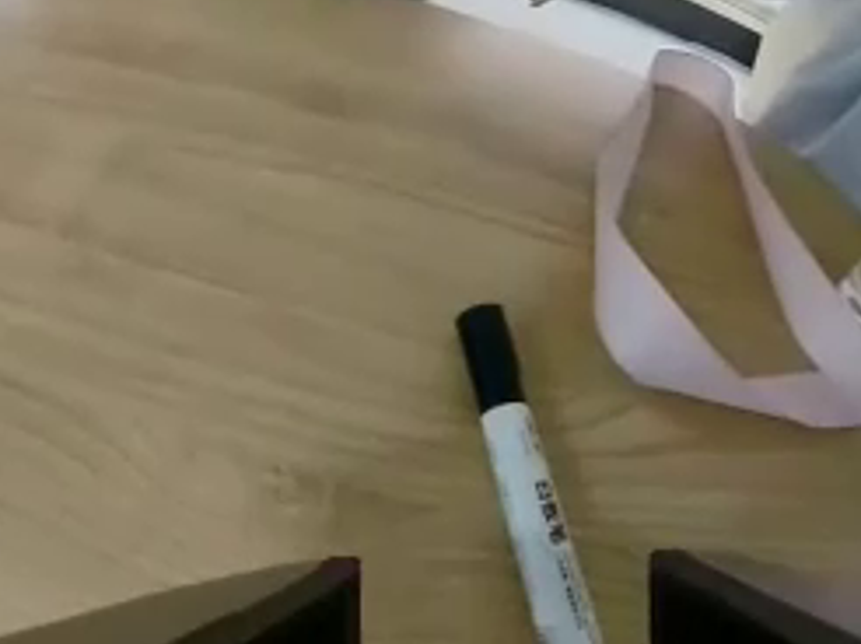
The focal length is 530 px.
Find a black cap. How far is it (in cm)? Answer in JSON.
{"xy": [491, 362], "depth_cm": 17.2}
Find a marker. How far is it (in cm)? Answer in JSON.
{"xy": [568, 642], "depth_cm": 12.7}
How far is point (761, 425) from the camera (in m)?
0.203
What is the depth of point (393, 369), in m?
0.174
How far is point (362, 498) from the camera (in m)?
0.147
